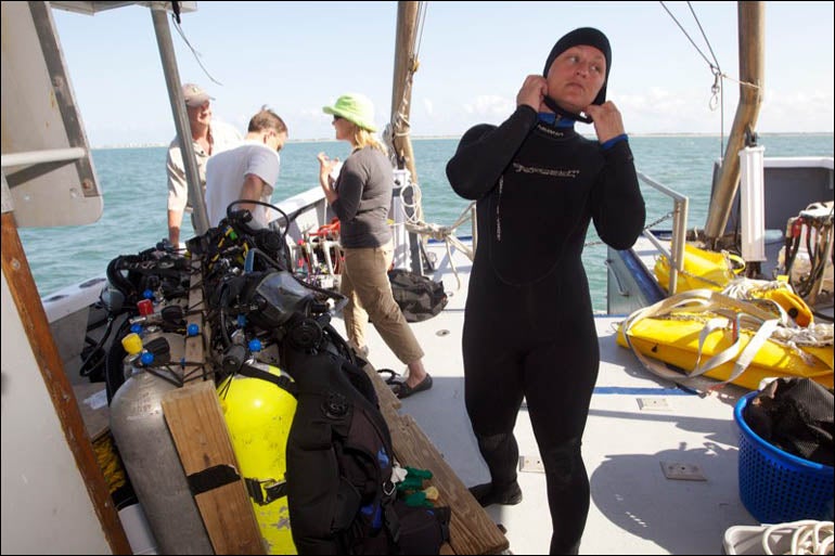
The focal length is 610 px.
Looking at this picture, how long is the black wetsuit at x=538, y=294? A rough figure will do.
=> 142 centimeters
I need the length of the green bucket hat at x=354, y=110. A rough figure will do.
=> 26 centimeters
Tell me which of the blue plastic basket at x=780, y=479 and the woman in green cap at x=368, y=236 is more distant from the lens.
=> the woman in green cap
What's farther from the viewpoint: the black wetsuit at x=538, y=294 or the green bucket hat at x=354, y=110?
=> the green bucket hat
